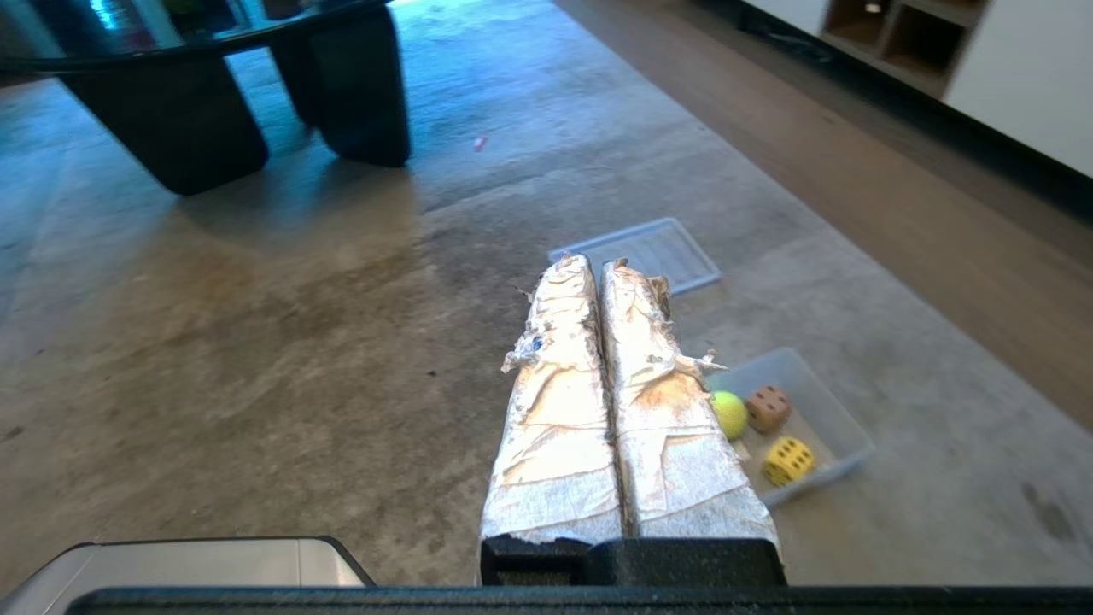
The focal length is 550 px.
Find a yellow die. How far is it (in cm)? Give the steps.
Pixel: (791, 462)
Endpoints: (769, 479), (804, 444)
Size in pixels = sqrt((804 - 769)^2 + (479 - 444)^2) = 49 px
Physical size: about 6.5 cm
Distance from the camera = focal length * physical size / size in pixels = 550 * 6.5 / 49 = 73.0 cm
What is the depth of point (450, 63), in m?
1.671
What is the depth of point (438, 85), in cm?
158.1
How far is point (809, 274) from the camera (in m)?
0.996
